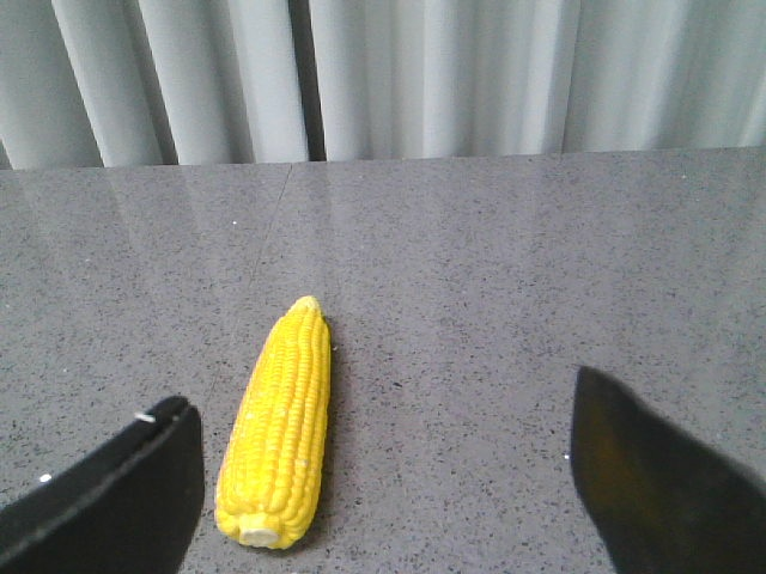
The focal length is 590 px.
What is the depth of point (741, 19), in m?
0.60
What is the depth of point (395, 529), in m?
0.30
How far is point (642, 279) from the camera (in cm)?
47.0
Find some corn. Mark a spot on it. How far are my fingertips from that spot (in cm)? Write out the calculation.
Where the fingertips would meet: at (394, 434), depth ≈ 11.7 cm
Corn: at (269, 477), depth ≈ 28.0 cm
Forward = object depth − fingertip depth = 28.0 − 11.7 = 16.3 cm
Right of the fingertips ≈ -5.5 cm
Down from the fingertips ≈ 6.5 cm
Straight-line distance = √(forward² + right² + down²) = √(16.3² + (-5.5)² + 6.5²) = 18.4 cm
